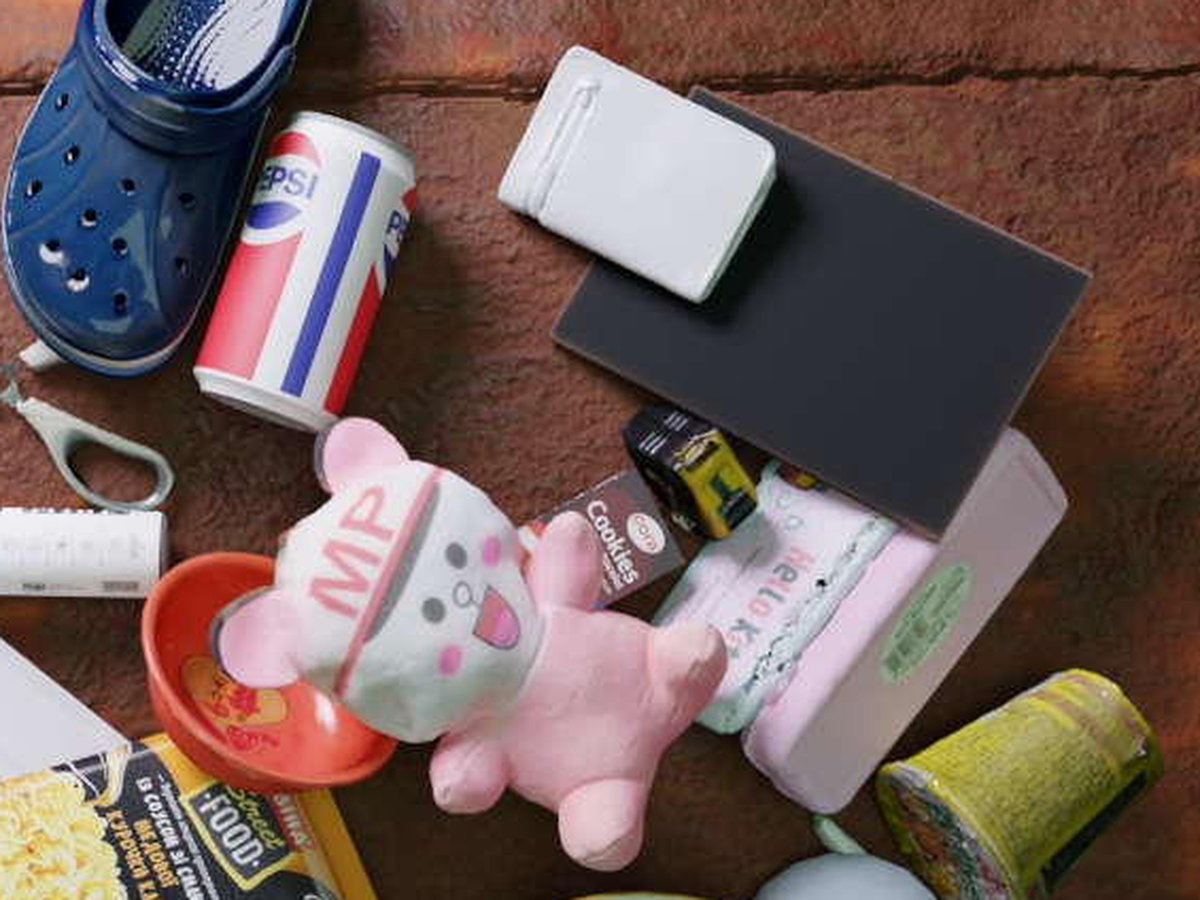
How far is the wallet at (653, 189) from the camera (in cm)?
91.8
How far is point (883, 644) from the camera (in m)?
0.888
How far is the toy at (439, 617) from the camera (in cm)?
86.4
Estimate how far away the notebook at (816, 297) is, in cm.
91.1
